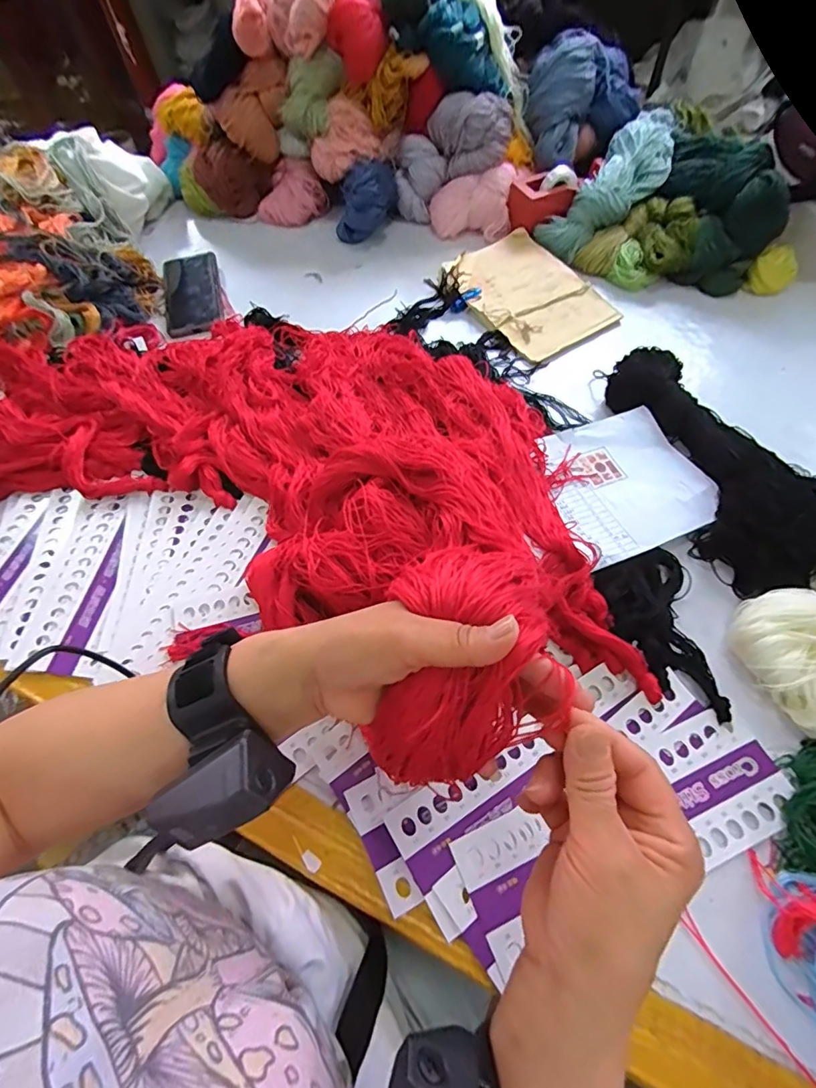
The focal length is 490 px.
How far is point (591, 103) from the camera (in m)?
0.635
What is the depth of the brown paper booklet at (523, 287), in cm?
63.6
